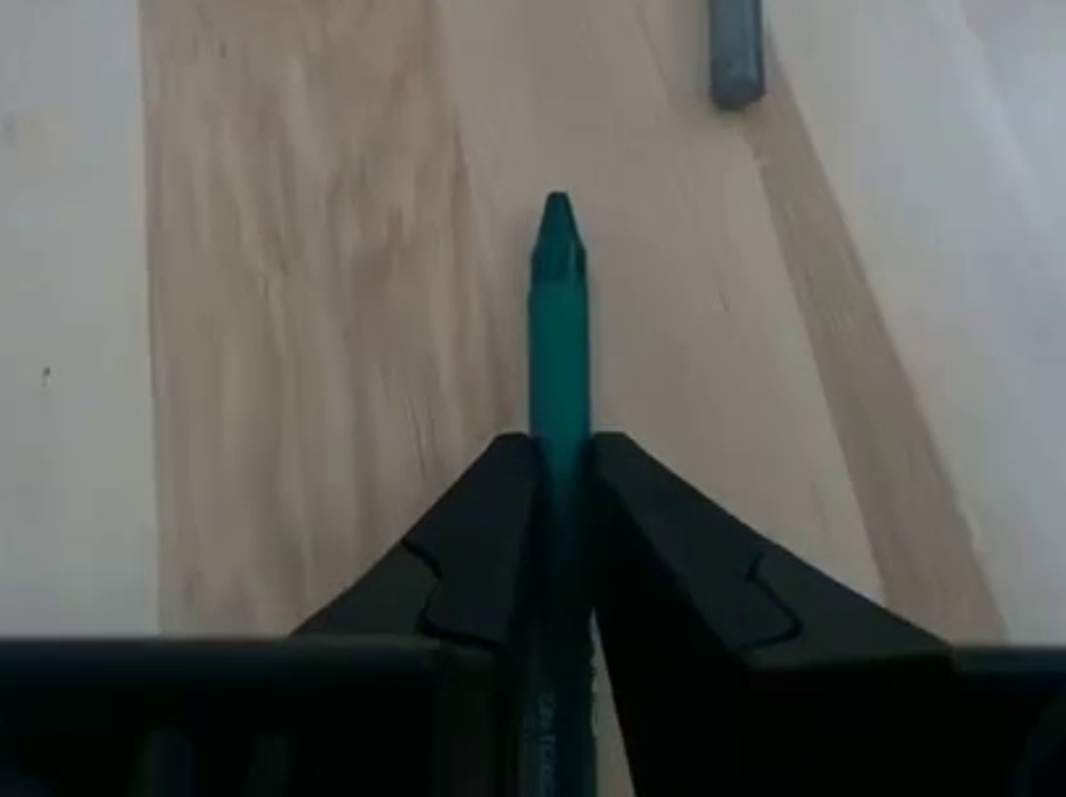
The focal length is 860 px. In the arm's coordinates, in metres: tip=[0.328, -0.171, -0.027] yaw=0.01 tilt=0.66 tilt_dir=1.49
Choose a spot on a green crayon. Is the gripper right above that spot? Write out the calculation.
Green crayon: pixel (554, 298)
Where the gripper would land: (567, 482)
Gap right in the picture ≈ -0.005 m
Gap up in the picture ≈ 0.016 m
Picture right, in the arm's axes = (cos(yaw), sin(yaw)) = (cos(0.01), sin(0.01)) = (1.000, 0.010)
Picture up, in the arm's axes = (-sin(yaw), cos(yaw)) = (-0.010, 1.000)
Move = gap right × picture right + gap up × picture up = -0.005 × (1.000, 0.010) + 0.016 × (-0.010, 1.000) = (-0.005, 0.016) m
Target = tip + move = (0.328, -0.171) + (-0.005, 0.016) = (0.323, -0.155) m
Distance to move = √((-0.005)² + 0.016²) = 0.017 m
Lined up (within 0.02 m)? 0.017 < 0.02, so yes
